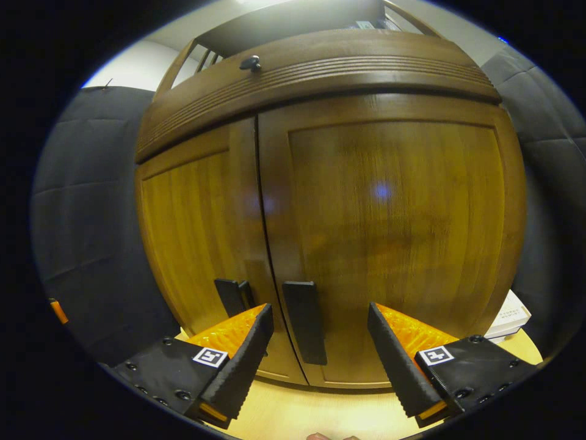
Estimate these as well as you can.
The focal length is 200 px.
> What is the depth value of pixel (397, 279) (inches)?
6.2 inches.
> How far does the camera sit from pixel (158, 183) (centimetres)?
24.7 centimetres.
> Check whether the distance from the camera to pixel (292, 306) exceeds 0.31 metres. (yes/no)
No.
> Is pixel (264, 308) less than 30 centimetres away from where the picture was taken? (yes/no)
Yes.
